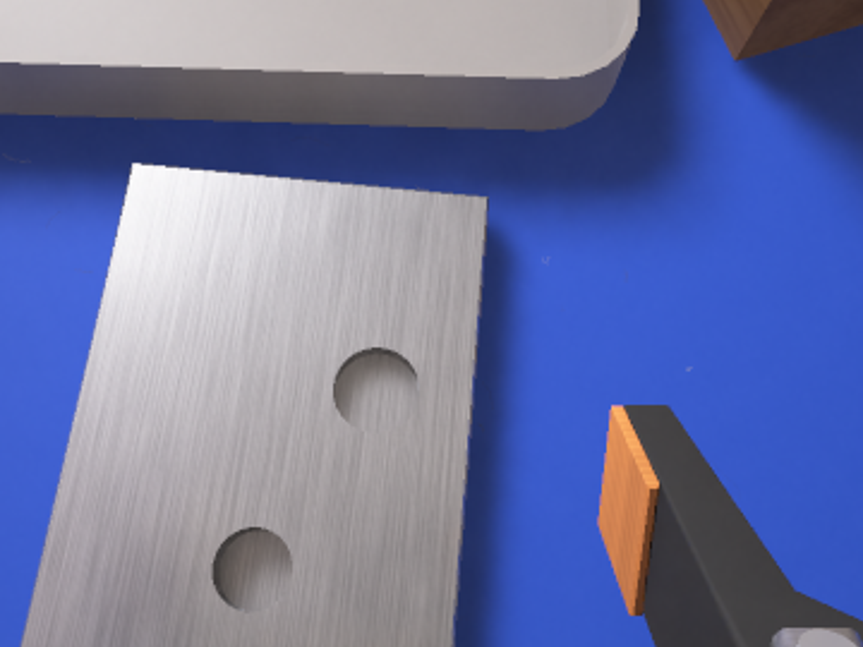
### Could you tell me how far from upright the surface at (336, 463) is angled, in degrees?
90 degrees

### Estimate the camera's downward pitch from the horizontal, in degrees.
73 degrees

